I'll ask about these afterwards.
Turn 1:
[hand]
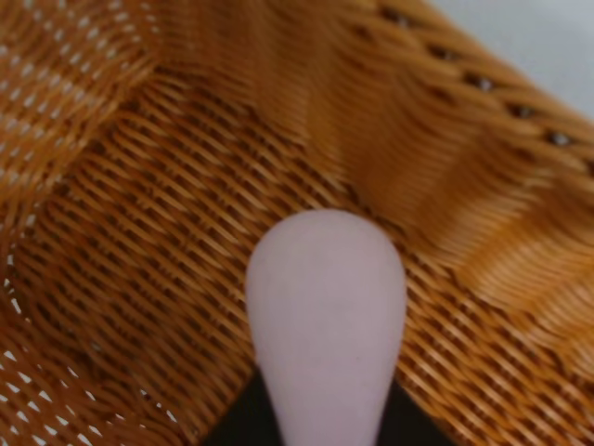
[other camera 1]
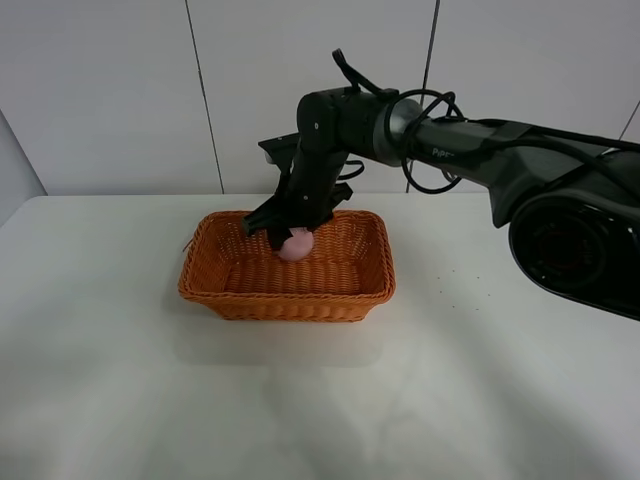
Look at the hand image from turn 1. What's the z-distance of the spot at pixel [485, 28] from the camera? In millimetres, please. About 219 millimeters
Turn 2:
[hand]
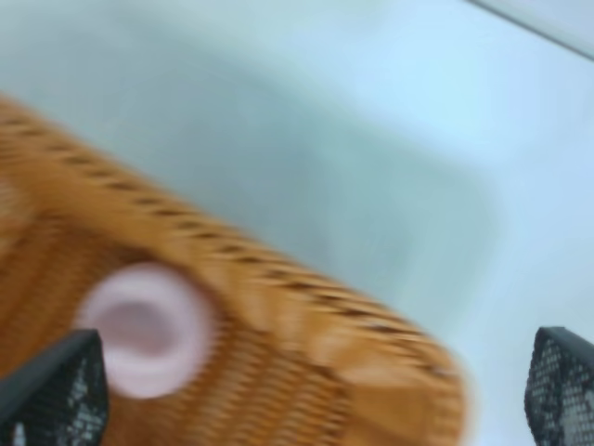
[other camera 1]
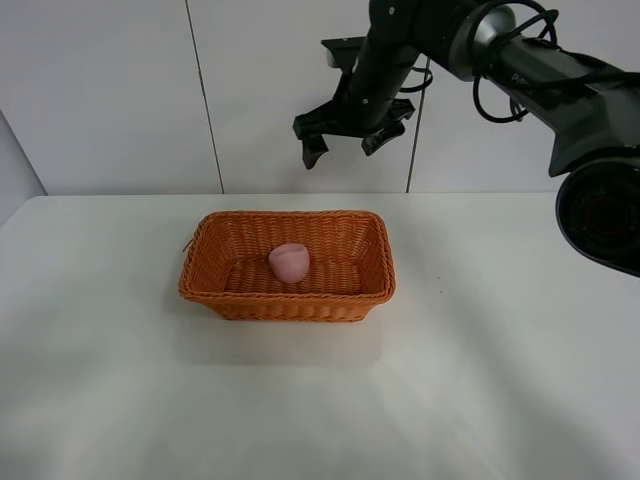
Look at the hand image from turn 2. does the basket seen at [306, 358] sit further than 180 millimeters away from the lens Yep
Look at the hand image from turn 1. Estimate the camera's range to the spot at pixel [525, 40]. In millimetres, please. About 218 millimeters
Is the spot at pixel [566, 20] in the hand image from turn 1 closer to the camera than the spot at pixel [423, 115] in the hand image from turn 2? Yep
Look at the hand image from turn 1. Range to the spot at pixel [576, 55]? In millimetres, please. About 217 millimeters
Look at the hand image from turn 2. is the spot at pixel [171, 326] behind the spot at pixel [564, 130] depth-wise Nope
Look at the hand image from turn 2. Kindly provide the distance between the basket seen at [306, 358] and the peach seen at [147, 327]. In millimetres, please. About 89 millimeters
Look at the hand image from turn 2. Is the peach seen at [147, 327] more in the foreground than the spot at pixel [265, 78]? Yep
